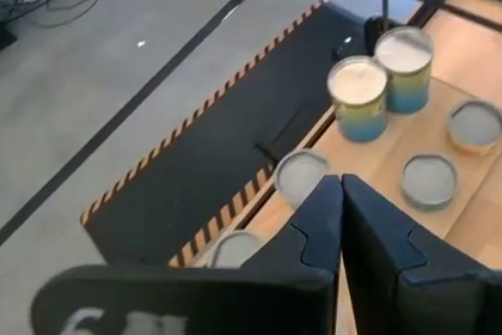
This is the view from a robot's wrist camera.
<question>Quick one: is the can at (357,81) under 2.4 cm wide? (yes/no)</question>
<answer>no</answer>
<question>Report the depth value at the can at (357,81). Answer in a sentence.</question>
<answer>Seen from the camera, the can at (357,81) lies at a depth of 17.7 in.</answer>
